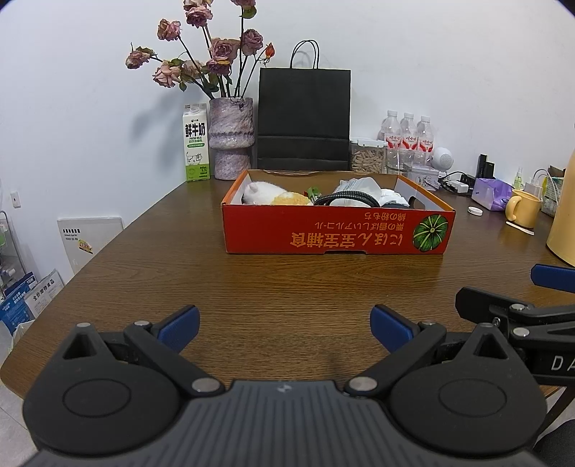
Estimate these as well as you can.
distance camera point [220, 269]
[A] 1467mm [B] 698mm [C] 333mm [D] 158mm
C
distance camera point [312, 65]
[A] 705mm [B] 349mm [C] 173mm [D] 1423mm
A
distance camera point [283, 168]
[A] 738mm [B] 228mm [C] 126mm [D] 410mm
A
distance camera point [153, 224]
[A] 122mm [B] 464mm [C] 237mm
B
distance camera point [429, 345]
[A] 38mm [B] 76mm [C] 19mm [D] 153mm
B
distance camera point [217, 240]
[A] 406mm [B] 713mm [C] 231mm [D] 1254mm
A
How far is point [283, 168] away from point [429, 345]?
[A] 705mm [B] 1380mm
A
